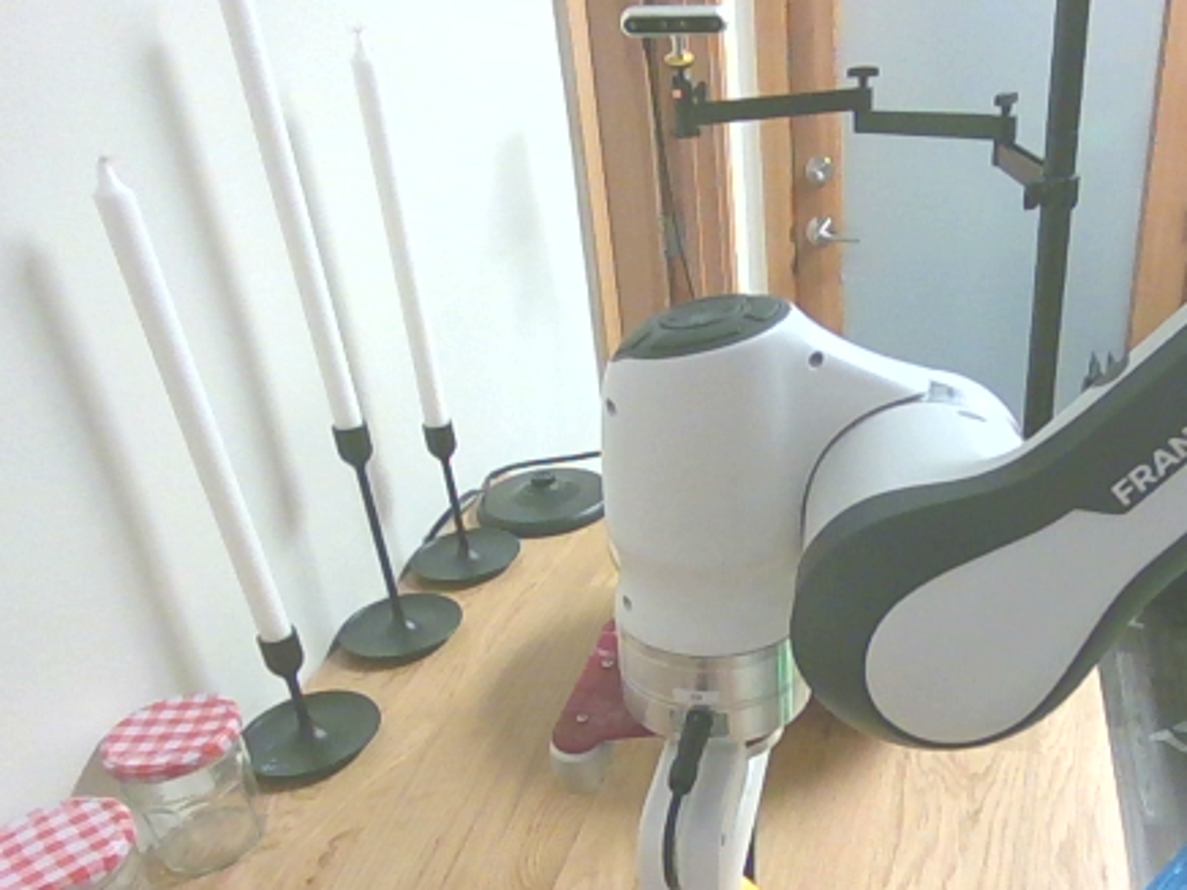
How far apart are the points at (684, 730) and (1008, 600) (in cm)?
17.0
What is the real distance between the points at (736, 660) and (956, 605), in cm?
13.5
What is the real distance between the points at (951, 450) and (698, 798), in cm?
17.3
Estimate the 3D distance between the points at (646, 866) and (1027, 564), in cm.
20.3
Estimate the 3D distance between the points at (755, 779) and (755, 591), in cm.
12.4
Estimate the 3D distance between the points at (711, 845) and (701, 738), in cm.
4.4
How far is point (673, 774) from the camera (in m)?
0.424
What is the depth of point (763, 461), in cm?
40.5
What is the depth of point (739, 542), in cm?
41.7
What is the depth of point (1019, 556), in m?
0.326
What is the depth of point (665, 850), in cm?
41.8
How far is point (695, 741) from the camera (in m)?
0.442
